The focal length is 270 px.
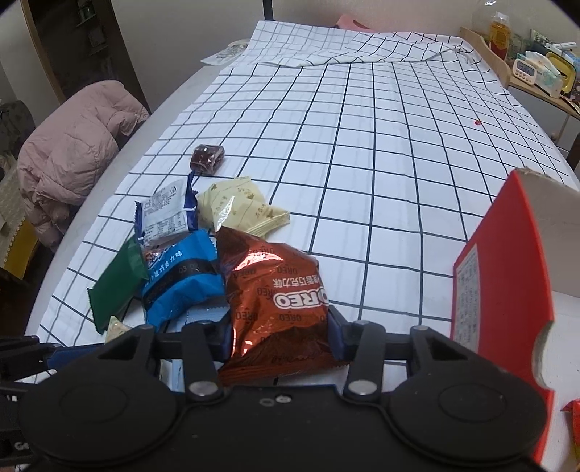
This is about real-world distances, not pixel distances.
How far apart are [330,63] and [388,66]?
0.434 ft

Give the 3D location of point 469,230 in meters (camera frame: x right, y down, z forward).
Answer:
(0.181, -0.016, 0.219)

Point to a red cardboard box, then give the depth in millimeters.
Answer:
[508,275], 108 millimeters

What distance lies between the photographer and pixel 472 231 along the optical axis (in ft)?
0.714

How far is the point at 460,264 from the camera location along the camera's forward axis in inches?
7.27

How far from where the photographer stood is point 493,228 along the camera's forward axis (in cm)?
13.2

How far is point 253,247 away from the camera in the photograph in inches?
5.67

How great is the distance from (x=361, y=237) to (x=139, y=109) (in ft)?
3.122

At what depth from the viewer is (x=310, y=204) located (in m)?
0.255

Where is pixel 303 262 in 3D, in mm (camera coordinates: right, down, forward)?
(10, 8, 145)

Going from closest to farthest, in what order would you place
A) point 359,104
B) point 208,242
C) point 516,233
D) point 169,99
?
point 516,233, point 208,242, point 359,104, point 169,99

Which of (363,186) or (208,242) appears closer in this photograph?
(208,242)

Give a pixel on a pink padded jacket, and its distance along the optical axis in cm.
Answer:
(75, 145), 60.6 cm

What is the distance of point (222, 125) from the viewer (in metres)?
0.359

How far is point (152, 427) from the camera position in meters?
0.040

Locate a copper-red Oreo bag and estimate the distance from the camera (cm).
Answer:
[275, 297], 12.7 cm

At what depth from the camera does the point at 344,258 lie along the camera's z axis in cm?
21.8

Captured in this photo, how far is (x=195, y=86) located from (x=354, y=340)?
57.7cm

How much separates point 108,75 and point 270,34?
277.2 centimetres

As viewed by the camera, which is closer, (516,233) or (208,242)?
(516,233)
